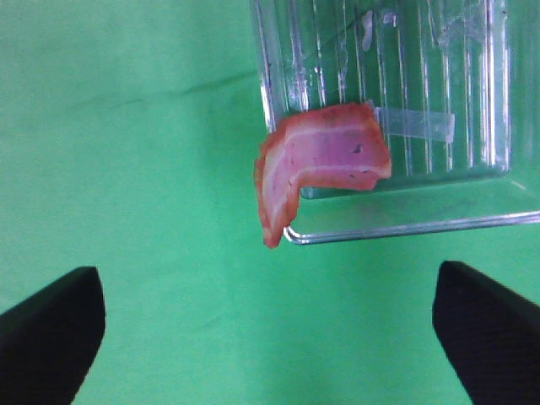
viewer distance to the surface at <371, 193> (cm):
24.4
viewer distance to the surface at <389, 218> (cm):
21.7
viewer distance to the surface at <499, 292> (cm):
9.8
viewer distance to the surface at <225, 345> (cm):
28.5
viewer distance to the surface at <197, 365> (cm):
29.1
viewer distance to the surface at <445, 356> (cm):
27.2
